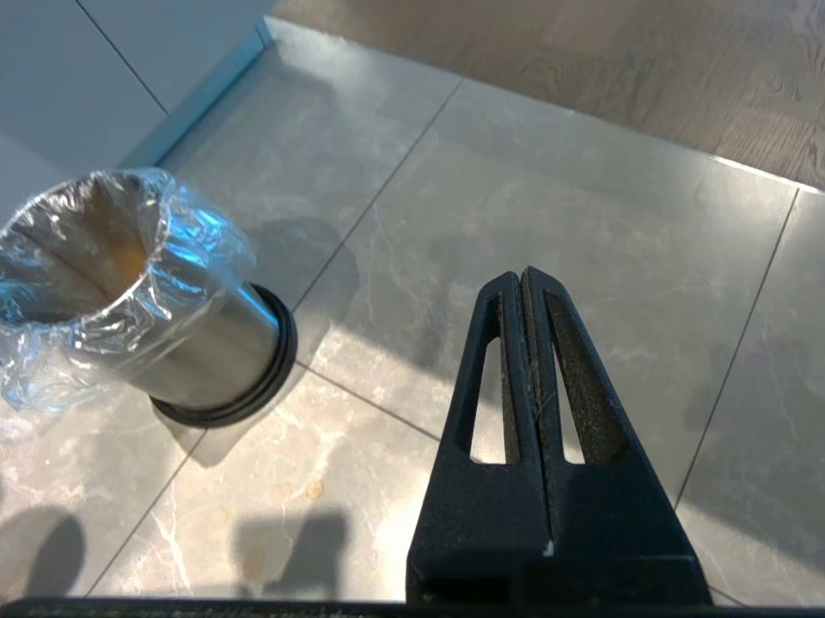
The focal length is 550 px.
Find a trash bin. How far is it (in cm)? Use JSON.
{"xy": [120, 303], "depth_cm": 52.0}
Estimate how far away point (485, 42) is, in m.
1.026
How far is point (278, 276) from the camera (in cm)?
85.5
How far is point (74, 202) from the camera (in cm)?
60.4
